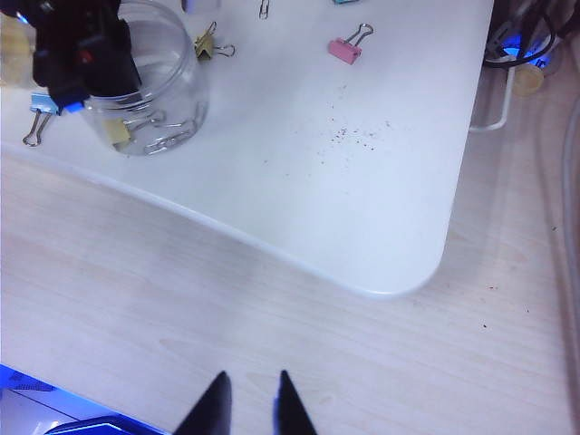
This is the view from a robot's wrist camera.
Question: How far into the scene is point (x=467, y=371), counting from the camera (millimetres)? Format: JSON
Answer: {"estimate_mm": 317}

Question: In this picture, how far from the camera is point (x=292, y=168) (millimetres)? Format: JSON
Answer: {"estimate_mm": 327}

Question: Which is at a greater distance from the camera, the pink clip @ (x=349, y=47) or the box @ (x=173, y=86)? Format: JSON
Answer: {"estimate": "pink clip"}

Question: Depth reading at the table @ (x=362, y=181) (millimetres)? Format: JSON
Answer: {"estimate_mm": 321}

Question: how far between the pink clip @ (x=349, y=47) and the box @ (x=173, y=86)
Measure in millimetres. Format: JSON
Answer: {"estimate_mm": 159}

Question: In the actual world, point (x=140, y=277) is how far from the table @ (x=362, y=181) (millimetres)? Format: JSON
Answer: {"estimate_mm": 203}

